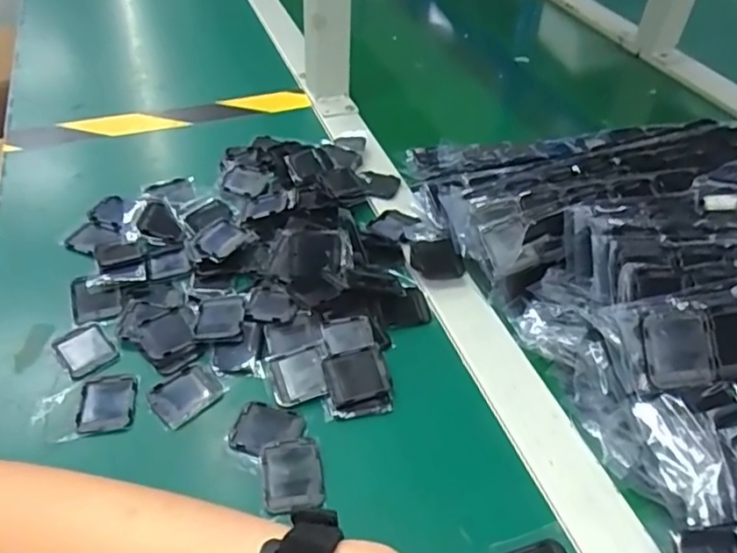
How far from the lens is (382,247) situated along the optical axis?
1.528ft

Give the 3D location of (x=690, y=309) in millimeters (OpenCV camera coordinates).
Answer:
(172, 18, 326)

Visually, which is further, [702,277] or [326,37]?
[326,37]

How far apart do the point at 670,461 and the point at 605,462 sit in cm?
4.8

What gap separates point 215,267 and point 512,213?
0.22 metres

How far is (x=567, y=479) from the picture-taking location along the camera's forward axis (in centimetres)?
34.8

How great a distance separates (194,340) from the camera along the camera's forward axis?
15.58 inches

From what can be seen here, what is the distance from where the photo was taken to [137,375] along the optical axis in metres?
0.38

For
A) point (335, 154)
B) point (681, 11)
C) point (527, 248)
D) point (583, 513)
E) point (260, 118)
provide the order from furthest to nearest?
1. point (681, 11)
2. point (260, 118)
3. point (335, 154)
4. point (527, 248)
5. point (583, 513)

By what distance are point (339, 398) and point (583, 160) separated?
288 mm

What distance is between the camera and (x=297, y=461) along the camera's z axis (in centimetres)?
34.2

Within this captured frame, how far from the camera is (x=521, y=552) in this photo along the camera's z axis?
0.31m

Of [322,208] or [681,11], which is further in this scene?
[681,11]

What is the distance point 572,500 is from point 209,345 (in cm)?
24.0

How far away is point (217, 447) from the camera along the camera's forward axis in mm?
350

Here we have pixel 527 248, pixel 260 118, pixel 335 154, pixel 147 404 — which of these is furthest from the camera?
pixel 260 118

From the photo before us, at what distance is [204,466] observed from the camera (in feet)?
1.12

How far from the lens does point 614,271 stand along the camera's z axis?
0.34m

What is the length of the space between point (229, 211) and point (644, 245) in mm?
309

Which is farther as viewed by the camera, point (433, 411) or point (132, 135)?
point (132, 135)

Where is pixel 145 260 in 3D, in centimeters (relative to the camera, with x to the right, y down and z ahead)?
(-16.8, -1.2, 45.3)

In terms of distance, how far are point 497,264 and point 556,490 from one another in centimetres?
15.4

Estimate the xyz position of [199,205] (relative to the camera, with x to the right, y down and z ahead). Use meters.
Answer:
(-0.139, -0.058, 0.496)
